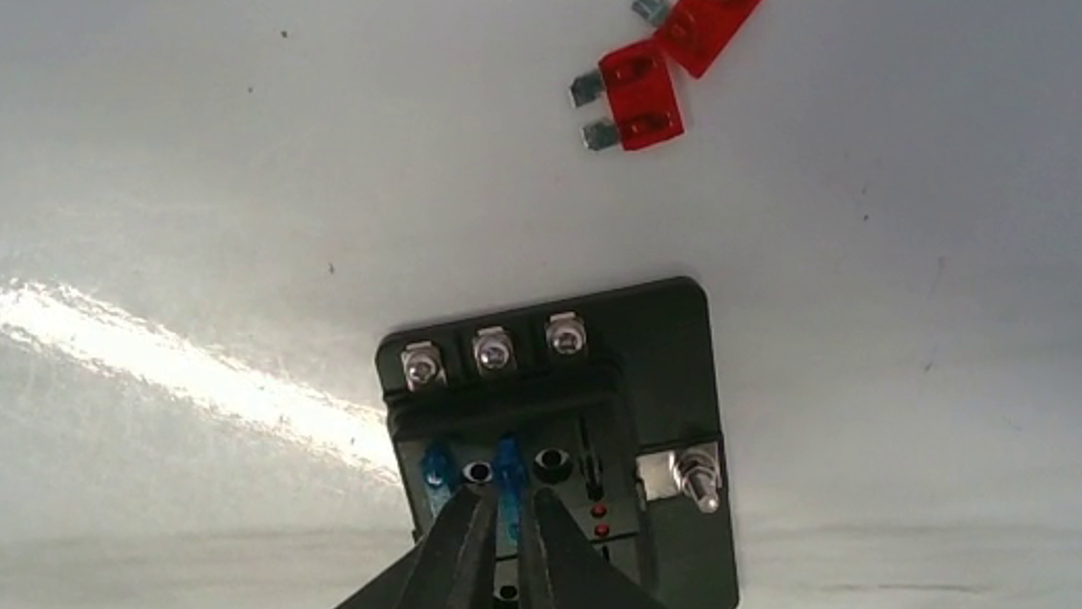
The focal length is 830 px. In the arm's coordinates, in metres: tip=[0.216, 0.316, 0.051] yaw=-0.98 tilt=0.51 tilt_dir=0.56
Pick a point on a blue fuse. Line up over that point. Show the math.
Blue fuse: pixel (507, 467)
Going straight down, the gripper lands at: (491, 466)
Gap right in the image ≈ 0.004 m
Gap up in the image ≈ 0.000 m
Image right, in the arm's axes = (cos(yaw), sin(yaw)) = (cos(-0.98), sin(-0.98)) = (0.557, -0.830)
Image up, in the arm's axes = (-sin(yaw), cos(yaw)) = (0.830, 0.557)
Move = gap right × image right + gap up × image up = 0.004 × (0.557, -0.830) + 0.000 × (0.830, 0.557) = (0.002, -0.003) m
Target = tip + move = (0.216, 0.316) + (0.002, -0.003) = (0.218, 0.313) m
Length of the move = √(0.002² + (-0.003)²) = 0.004 m
Lined up before the move (within 0.02 m)? 0.004 < 0.02, so yes
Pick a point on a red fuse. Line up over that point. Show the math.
Red fuse: pixel (633, 76)
Going straight down, the gripper lands at: (491, 466)
Gap right in the image ≈ 0.028 m
Gap up in the image ≈ 0.073 m
Image right, in the arm's axes = (cos(yaw), sin(yaw)) = (cos(-0.98), sin(-0.98)) = (0.557, -0.830)
Image up, in the arm's axes = (-sin(yaw), cos(yaw)) = (0.830, 0.557)
Move = gap right × image right + gap up × image up = 0.028 × (0.557, -0.830) + 0.073 × (0.830, 0.557) = (0.076, 0.017) m
Target = tip + move = (0.216, 0.316) + (0.076, 0.017) = (0.292, 0.333) m
Length of the move = √(0.076² + 0.017²) = 0.078 m
Lined up before the move (within 0.02 m)? 0.078 ≥ 0.02, so no
